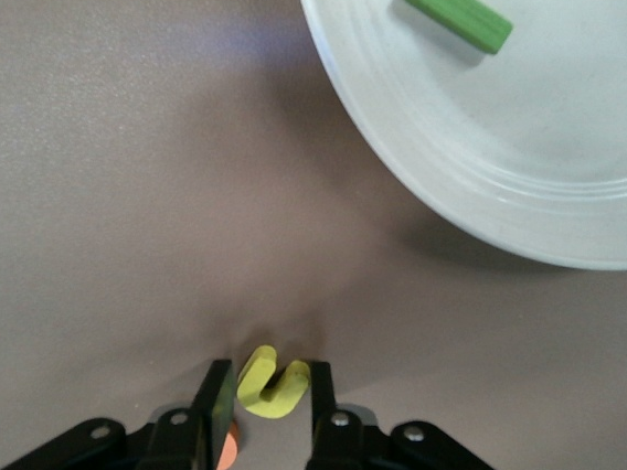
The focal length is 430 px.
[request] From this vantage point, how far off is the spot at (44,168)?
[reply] 13.3 cm
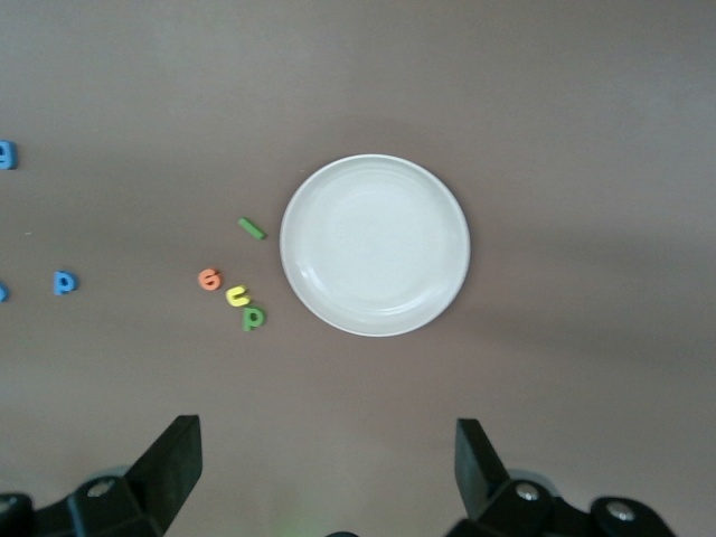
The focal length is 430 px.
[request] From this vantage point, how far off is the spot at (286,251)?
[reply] 47.0 cm
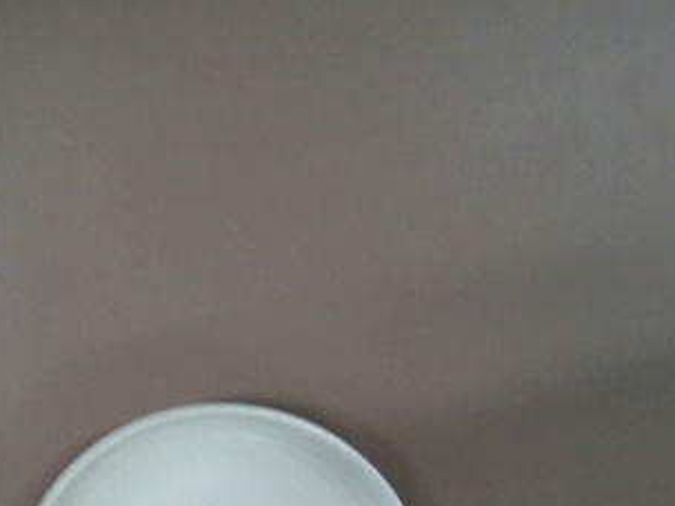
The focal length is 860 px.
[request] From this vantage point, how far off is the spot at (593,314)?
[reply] 43.9 cm
